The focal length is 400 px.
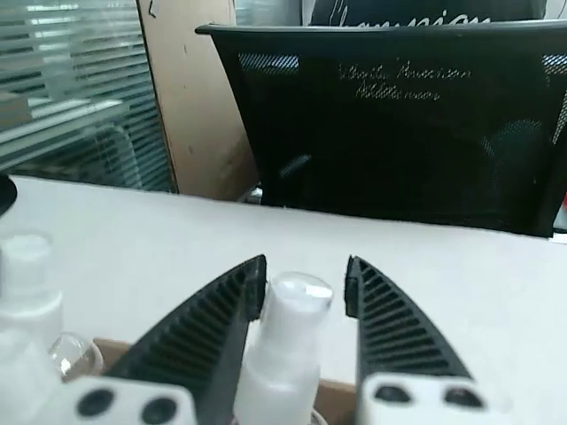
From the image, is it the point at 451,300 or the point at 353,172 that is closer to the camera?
the point at 451,300

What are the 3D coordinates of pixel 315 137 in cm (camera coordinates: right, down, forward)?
(3.5, -10.3, 54.9)

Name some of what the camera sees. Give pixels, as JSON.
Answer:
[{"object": "black mesh chair", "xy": [399, 115]}]

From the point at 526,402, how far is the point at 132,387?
0.260m

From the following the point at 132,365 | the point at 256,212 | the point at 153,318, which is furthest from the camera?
the point at 256,212

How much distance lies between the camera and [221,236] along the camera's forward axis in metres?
0.419

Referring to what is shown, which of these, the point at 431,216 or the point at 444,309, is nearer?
the point at 444,309

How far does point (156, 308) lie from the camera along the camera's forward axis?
322 millimetres

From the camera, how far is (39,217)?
46.2cm

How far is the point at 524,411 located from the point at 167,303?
26.1cm

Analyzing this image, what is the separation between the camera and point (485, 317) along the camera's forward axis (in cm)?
31.2

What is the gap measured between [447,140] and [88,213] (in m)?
0.440

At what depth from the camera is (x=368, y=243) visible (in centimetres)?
40.6

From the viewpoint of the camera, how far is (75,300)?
33.2cm

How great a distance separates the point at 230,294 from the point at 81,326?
245 mm

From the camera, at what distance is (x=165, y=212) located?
0.469 meters

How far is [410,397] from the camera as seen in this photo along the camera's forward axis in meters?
0.075

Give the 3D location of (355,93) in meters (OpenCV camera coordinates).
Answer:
(0.080, -0.147, 0.490)
